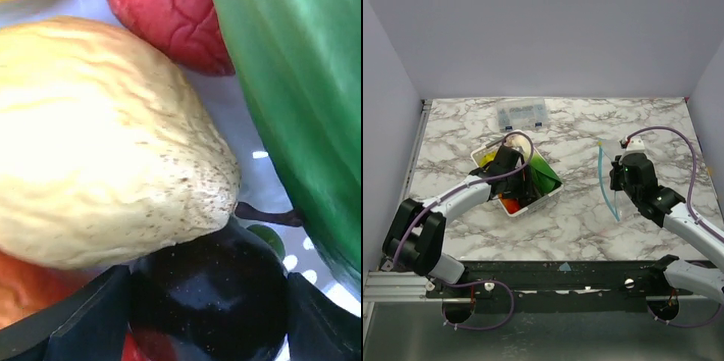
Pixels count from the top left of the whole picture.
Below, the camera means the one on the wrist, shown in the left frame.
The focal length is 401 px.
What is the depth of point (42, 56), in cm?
9.0
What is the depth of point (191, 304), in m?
0.126
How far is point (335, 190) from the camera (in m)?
0.082
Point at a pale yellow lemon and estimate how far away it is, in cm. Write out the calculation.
Pixel: (71, 141)
Opposite edges: (32, 24), (115, 264)
Apparent size = sqrt((115 - 32)^2 + (264 - 24)^2) = 254 px
Actual size: about 6.1 cm
Distance = focal length * actual size / apparent size = 401 * 6.1 / 254 = 9.6 cm
